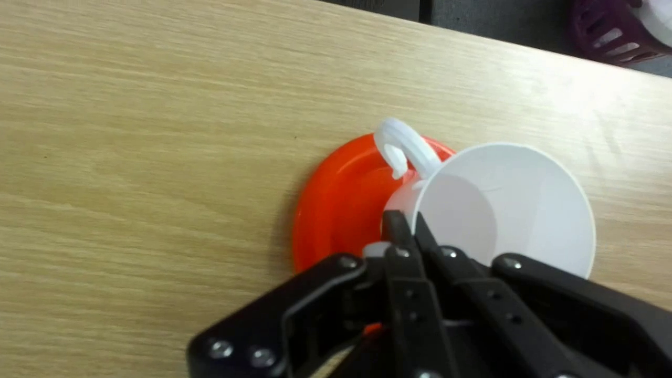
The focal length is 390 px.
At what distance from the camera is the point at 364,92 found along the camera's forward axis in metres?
0.26

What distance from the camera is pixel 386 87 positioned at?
0.26 metres

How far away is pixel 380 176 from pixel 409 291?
14.7 centimetres

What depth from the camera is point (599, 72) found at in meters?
0.30

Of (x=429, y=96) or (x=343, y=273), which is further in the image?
(x=429, y=96)

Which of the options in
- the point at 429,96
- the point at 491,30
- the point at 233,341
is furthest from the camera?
the point at 491,30

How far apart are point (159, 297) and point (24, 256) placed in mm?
70

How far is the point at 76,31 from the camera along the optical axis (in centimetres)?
22.8

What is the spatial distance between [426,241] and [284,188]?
11.4cm

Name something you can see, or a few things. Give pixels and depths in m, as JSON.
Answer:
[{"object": "handle", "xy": [412, 148], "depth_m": 0.184}, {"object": "mug", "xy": [510, 205], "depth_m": 0.199}, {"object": "red side plate", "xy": [338, 209], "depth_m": 0.231}]

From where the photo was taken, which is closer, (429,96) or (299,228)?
(299,228)

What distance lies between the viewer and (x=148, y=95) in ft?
0.75

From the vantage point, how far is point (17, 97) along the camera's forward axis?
0.21 meters

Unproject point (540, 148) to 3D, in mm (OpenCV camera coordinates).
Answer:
(146, -30, 276)

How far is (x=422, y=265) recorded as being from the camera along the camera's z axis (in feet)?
0.40

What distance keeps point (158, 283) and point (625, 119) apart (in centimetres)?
34.9

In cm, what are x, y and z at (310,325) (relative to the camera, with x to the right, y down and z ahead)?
(-0.7, 3.6, 10.2)

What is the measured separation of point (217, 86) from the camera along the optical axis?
0.779ft
